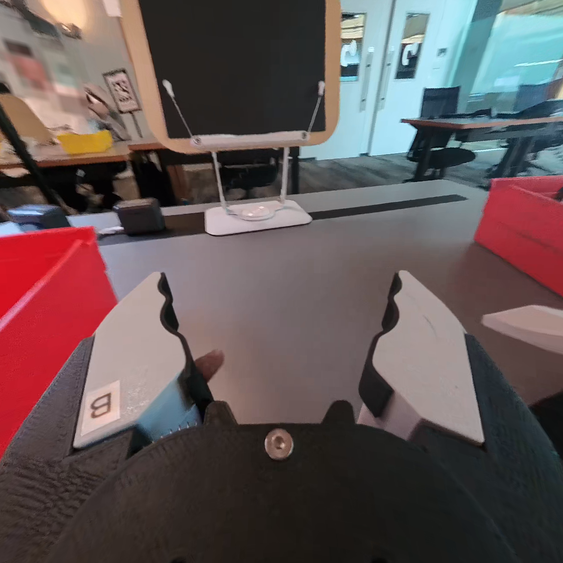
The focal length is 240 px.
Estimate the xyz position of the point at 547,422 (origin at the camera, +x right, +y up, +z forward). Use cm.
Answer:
(19.6, -10.4, 17.5)

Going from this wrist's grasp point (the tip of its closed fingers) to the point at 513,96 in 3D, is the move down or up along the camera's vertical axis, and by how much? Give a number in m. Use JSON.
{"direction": "up", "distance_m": 3.109}

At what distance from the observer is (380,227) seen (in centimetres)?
48.4

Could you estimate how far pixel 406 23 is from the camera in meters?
3.712

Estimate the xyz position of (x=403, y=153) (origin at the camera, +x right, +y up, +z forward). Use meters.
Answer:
(2.500, 2.632, 4.846)

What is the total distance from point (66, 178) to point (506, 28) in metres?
6.158

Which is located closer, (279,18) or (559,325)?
(559,325)

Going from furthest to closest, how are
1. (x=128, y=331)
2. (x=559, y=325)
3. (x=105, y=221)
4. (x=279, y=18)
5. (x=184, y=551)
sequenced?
(x=105, y=221) → (x=279, y=18) → (x=559, y=325) → (x=128, y=331) → (x=184, y=551)

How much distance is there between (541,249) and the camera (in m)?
0.315

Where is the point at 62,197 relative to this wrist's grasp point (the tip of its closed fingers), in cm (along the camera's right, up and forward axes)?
(-165.5, 62.8, 164.3)

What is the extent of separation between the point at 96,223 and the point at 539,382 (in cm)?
76.0

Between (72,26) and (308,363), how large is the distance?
6641mm

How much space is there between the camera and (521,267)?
345 mm

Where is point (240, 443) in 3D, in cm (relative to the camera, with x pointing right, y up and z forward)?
(-0.9, -3.4, 4.9)

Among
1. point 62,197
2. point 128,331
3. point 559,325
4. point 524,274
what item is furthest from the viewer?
point 62,197

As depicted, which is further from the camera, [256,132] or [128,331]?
[256,132]

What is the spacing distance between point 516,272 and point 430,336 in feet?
1.314

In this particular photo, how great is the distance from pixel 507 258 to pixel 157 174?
7.246ft

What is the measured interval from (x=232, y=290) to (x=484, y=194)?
72.6cm

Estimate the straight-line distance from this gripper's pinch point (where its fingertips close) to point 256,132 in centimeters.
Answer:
38.5

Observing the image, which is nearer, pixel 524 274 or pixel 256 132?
pixel 524 274

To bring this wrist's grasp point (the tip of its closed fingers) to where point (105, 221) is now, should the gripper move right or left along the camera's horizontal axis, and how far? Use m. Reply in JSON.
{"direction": "left", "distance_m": 0.405}

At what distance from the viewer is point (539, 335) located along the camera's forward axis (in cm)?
11.9

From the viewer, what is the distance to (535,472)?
0.048 m

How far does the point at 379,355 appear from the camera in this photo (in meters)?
0.073

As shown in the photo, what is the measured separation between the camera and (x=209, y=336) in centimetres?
26.4

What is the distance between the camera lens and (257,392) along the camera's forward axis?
211 millimetres
